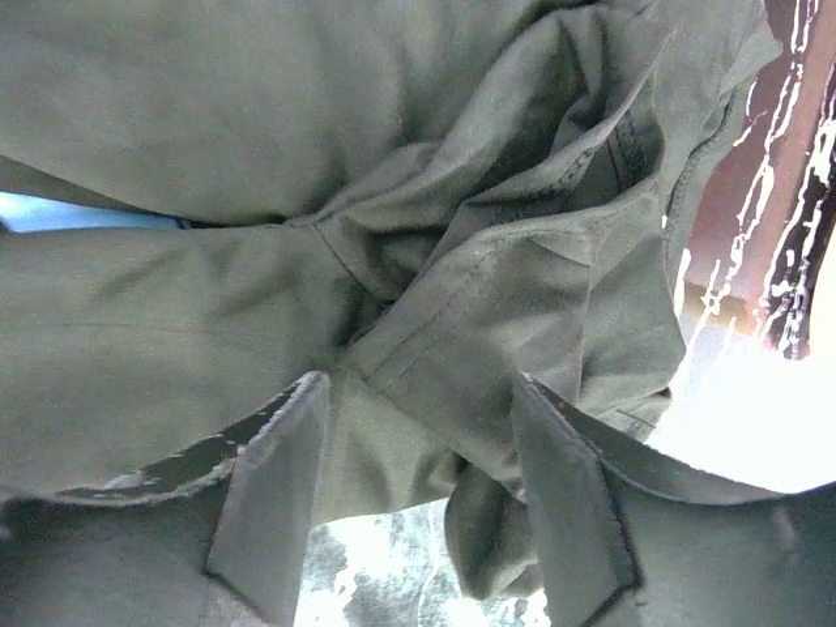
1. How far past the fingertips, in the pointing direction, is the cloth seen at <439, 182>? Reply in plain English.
Along the gripper's pointing direction, the cloth seen at <439, 182> lies ahead of the fingertips by 1.5 in.
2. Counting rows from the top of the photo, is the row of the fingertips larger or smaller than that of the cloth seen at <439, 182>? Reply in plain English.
The row number is larger for the fingertips.
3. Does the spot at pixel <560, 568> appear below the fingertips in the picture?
Yes.
